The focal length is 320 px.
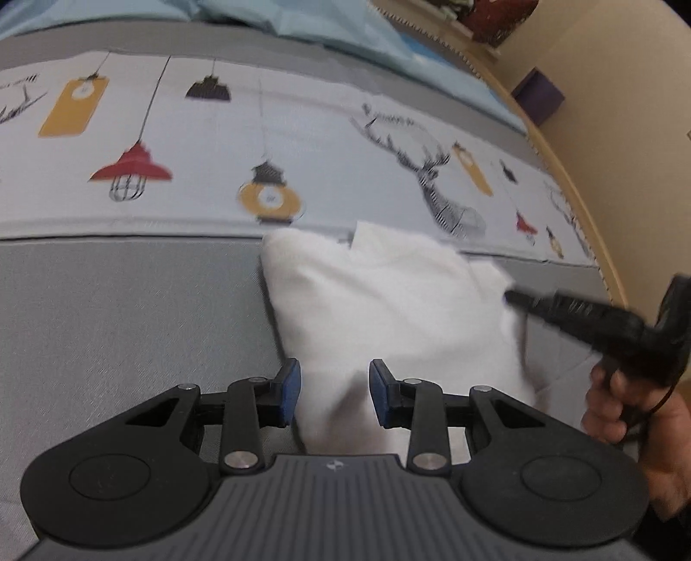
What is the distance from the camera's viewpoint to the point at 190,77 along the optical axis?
1.060 ft

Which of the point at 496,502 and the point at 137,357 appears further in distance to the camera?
the point at 137,357

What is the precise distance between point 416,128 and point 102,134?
0.476 metres

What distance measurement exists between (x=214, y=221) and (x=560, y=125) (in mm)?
1579

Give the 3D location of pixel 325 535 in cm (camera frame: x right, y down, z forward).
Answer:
(-0.2, 4.0, 4.1)

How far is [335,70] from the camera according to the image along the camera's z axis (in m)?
0.482

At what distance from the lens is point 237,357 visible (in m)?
0.217

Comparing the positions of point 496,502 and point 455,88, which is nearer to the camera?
point 496,502

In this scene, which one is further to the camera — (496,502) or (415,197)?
(415,197)

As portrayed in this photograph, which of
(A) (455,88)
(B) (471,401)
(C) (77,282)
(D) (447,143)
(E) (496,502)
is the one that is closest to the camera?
(E) (496,502)

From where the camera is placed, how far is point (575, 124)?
1019 millimetres

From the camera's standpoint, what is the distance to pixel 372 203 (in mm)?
357

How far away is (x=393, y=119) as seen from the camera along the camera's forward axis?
18.76 inches

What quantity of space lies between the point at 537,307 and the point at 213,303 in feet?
0.895

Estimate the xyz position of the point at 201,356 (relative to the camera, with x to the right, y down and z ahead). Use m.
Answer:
(-0.095, 0.047, 0.206)

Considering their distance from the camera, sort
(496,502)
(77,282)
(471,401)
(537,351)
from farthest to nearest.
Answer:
1. (537,351)
2. (77,282)
3. (471,401)
4. (496,502)

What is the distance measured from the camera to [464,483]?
0.167 feet

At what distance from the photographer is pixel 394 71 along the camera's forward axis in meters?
0.598

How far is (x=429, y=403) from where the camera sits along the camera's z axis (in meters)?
0.087

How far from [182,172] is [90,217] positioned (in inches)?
3.81

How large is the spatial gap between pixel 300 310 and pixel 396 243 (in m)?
0.112

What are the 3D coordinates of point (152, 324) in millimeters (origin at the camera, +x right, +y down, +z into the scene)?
(-131, 25, 199)

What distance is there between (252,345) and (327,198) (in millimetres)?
177
